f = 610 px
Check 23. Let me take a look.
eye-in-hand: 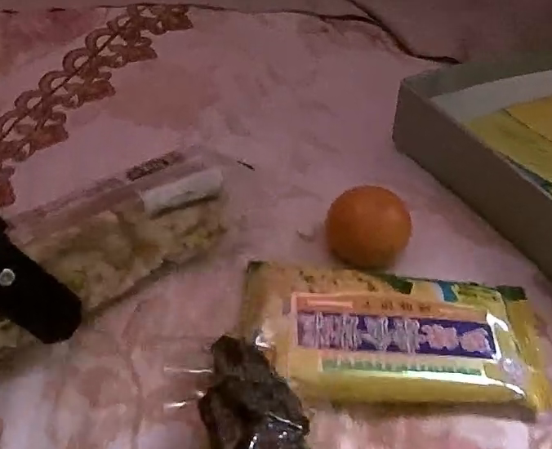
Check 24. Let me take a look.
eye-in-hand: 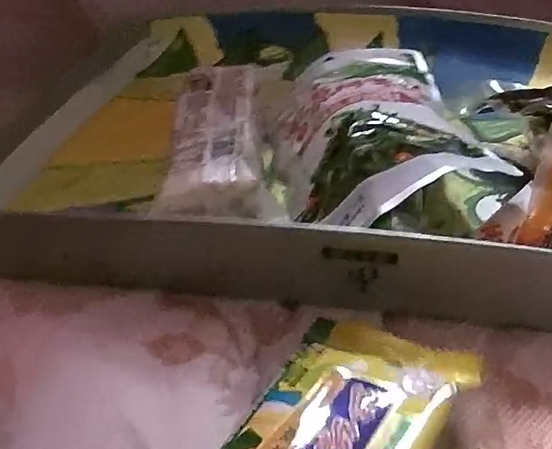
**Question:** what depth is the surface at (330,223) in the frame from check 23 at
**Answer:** 0.241 m or so.

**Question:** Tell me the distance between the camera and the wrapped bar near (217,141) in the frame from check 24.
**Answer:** 0.248 m or so.

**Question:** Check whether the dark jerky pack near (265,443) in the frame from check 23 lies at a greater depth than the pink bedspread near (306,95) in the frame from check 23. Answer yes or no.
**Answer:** no

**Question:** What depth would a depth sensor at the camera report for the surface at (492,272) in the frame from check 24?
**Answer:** 0.178 m.

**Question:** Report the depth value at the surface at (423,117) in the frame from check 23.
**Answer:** About 0.288 m from the camera.

